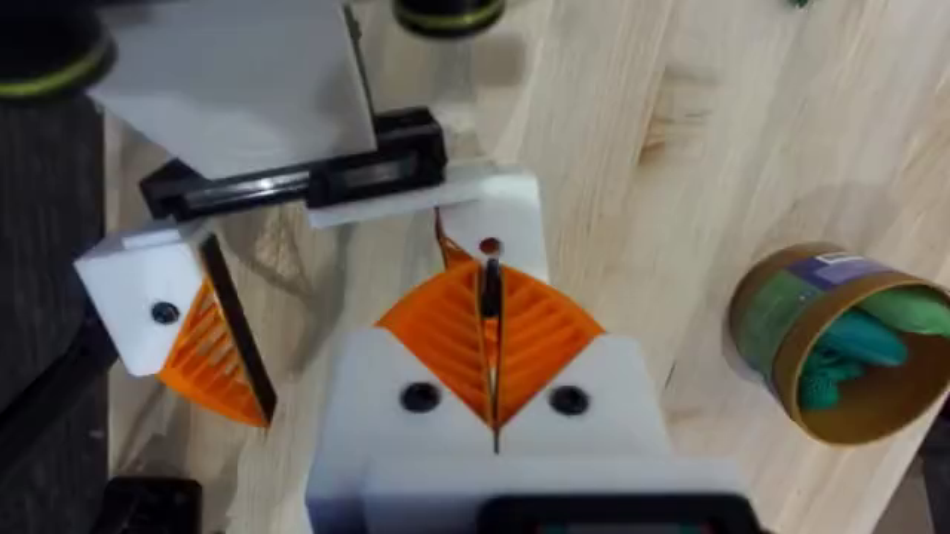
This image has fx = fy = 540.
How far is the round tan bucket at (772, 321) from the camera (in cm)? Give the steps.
True size ~ 13.7 cm
Opposite edges: (806, 432), (871, 260)
Size in the image = sqrt((871 - 806)**2 + (432 - 260)**2) = 184 px
Distance from the camera = focal length * true size / size in the image = 540 * 13.7 / 184 = 40.2 cm
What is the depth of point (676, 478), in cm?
9.7
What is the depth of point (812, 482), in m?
0.56
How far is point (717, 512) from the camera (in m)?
0.09
